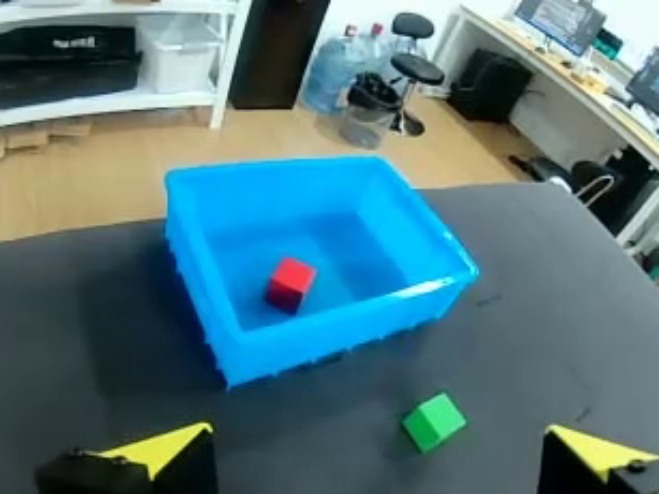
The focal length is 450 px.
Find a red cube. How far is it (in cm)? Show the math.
Position in the image: (288, 284)
Edges: (277, 308), (301, 260)
Size in the image = sqrt((301 - 277)**2 + (308 - 260)**2) = 54 px
True size ~ 4.4 cm
Distance from the camera = focal length * true size / size in the image = 450 * 4.4 / 54 = 36.7 cm
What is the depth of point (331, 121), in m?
2.161
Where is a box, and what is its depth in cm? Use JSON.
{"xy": [230, 321], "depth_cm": 25.8}
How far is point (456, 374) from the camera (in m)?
0.390
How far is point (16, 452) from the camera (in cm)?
20.1
